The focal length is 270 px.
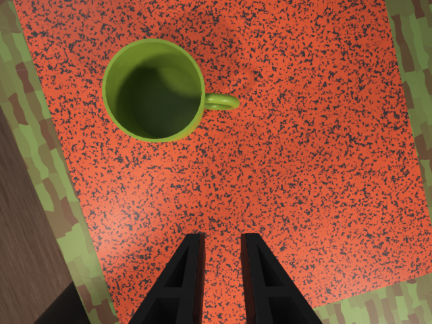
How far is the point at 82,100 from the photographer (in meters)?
0.326

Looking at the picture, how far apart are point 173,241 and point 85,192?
0.407 ft

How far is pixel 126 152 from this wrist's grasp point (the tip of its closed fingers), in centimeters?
27.4

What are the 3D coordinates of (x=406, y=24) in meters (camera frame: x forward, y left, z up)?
(0.340, -0.238, 0.171)

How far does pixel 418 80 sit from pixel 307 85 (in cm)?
14.5

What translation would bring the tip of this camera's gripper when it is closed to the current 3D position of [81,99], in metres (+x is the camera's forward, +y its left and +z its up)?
(0.240, 0.163, 0.101)

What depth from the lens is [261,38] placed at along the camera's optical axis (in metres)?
0.330

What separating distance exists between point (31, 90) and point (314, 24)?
349 millimetres

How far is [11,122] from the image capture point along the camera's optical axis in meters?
0.326

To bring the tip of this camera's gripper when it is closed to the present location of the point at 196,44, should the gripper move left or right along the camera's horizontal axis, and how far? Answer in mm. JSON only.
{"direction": "left", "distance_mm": 25}

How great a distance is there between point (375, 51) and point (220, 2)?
0.201 m

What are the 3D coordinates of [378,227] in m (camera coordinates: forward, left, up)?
(0.357, -0.213, -0.086)

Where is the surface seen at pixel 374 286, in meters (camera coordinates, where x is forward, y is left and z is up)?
(0.364, -0.211, -0.166)

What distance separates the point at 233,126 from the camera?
337 mm

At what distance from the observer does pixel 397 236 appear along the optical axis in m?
0.360

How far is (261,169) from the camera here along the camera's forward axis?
343mm

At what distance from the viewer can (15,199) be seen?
1.252 meters

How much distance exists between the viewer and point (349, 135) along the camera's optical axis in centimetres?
34.5

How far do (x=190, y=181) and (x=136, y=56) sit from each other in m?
0.155

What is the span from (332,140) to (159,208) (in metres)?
0.235

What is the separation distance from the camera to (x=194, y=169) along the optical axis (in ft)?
1.112
